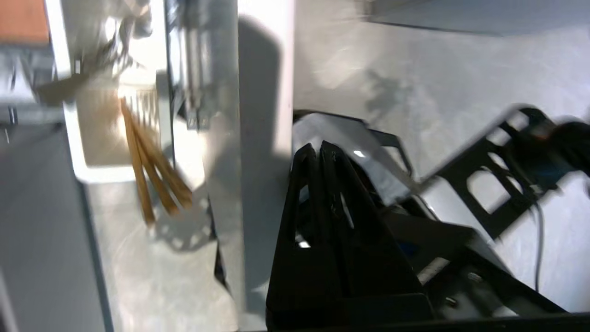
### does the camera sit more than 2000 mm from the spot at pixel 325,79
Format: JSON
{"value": false}

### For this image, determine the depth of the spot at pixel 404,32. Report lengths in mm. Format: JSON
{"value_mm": 954}

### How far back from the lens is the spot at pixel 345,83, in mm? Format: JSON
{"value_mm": 949}

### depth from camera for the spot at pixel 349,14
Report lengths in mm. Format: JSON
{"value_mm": 889}

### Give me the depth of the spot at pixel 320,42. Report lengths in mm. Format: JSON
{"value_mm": 889}

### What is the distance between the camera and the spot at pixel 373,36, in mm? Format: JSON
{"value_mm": 931}

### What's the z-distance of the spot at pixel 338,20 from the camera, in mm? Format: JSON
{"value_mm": 885}

